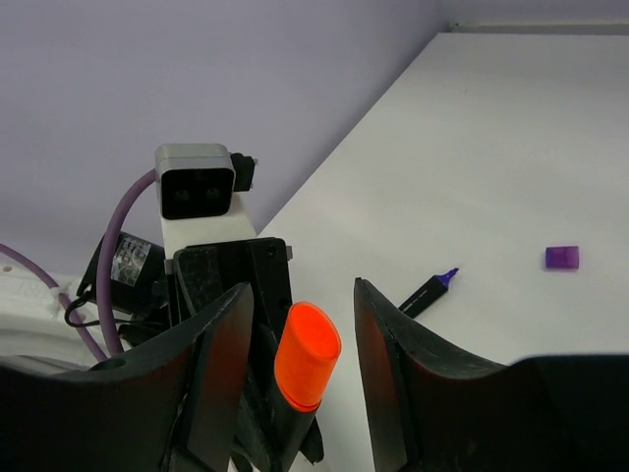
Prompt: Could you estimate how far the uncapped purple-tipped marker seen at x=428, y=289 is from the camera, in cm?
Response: 48.0cm or so.

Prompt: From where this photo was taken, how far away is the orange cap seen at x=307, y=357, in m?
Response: 0.136m, roughly.

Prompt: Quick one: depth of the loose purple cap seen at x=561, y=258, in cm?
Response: It's about 41.3cm away.

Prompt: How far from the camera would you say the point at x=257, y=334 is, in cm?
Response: 21.0cm.

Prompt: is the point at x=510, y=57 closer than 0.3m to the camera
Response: nope

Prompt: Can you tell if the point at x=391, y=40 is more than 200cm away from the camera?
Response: nope

